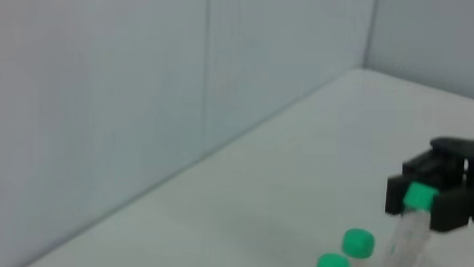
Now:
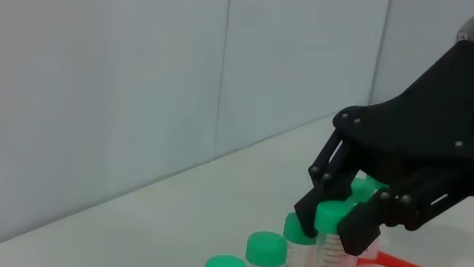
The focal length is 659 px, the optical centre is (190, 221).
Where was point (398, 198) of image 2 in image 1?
moved
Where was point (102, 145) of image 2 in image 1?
[86, 170]
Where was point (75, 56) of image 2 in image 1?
[49, 96]
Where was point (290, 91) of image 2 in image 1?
[279, 69]
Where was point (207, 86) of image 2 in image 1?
[191, 87]
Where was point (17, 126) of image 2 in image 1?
out of view
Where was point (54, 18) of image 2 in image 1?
[24, 66]
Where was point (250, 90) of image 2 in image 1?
[236, 79]
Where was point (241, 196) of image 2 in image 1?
[230, 202]
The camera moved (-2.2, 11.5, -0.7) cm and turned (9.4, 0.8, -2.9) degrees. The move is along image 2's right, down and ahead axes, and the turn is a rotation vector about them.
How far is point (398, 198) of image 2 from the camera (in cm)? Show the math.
In image 1: it moved, so can't triangulate
Estimated depth ~ 31.0 cm
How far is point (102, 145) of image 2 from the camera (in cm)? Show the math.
In image 1: (86, 170)
Lens distortion: small
Corrected for the turn = (86, 170) rotated by (-9.4, -0.8, 2.9) degrees = (76, 273)
Parallax in y = 273 - 145 = 128 px
Pixels from centre = 273 - 221 = 52 px
Depth = (focal length * move down - pixels from centre * move ahead) / parallax = (659 * 11.5 - 52 * (-0.7)) / 128 = (7578.5 - (-36.4)) / 128 = 7614.9 / 128 = 59.5 cm
